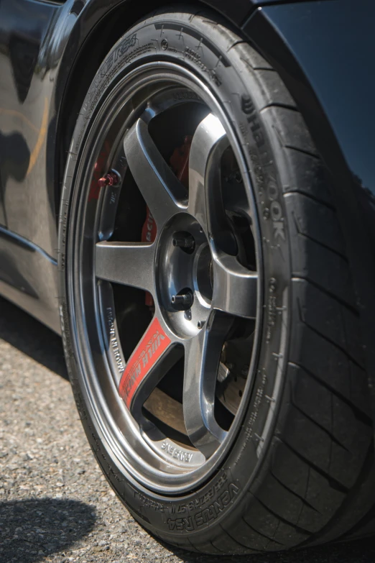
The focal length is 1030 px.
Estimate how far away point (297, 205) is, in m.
1.021
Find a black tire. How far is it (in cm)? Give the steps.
Pixel: (300, 298)
Opposite edges: (210, 13), (287, 543)
Apparent size = sqrt((287 - 210)^2 + (543 - 13)^2) = 536 px
Actual size: about 55.0 cm
Distance from the camera = focal length * actual size / apparent size = 1030 * 55.0 / 536 = 105.7 cm
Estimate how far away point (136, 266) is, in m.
1.352
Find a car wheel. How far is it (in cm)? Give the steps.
Pixel: (210, 298)
Opposite edges: (158, 14), (257, 548)
Apparent size = sqrt((257 - 158)^2 + (548 - 14)^2) = 543 px
Actual size: about 64.0 cm
Distance from the camera = focal length * actual size / apparent size = 1030 * 64.0 / 543 = 121.4 cm
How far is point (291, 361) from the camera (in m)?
1.033
